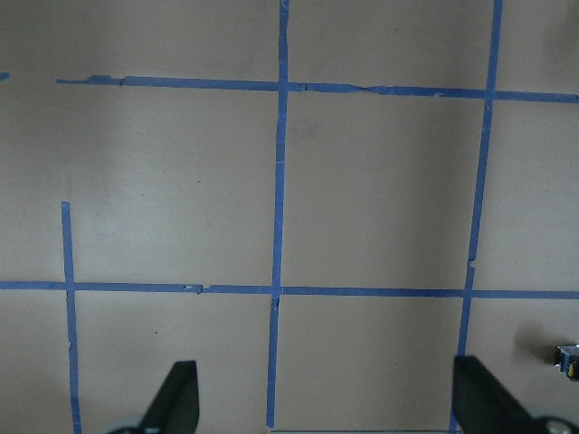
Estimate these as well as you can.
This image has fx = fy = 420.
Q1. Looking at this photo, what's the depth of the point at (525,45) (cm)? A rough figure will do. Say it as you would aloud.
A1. Forty-seven centimetres.

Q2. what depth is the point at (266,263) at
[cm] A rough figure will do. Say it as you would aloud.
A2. Fifty-one centimetres.

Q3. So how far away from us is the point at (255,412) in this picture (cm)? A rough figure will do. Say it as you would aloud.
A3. Fifty-four centimetres.

